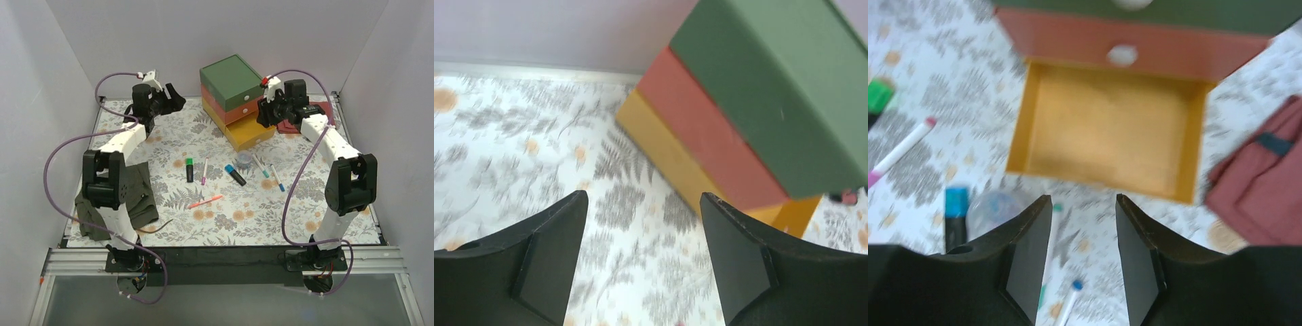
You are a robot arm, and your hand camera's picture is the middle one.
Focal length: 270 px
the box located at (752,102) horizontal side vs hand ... Right
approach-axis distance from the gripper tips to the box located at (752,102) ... 11 centimeters
